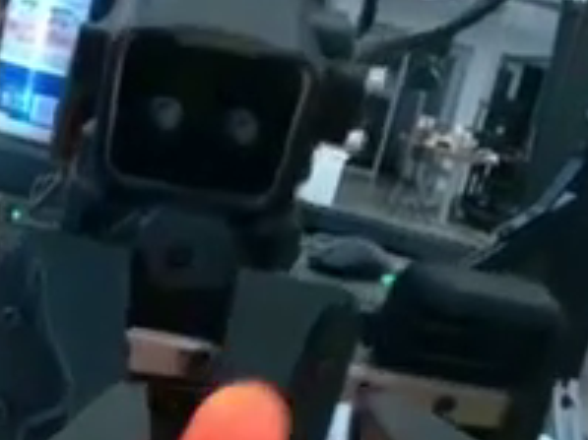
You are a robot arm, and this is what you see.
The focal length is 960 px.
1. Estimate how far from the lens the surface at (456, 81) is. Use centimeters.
approximately 476 centimetres
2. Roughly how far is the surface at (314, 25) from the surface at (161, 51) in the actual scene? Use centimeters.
approximately 4 centimetres
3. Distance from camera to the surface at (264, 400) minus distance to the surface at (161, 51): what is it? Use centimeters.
approximately -4 centimetres
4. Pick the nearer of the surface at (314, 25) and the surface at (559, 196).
the surface at (314, 25)
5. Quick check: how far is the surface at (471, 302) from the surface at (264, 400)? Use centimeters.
approximately 8 centimetres
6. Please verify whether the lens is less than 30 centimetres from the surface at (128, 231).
yes
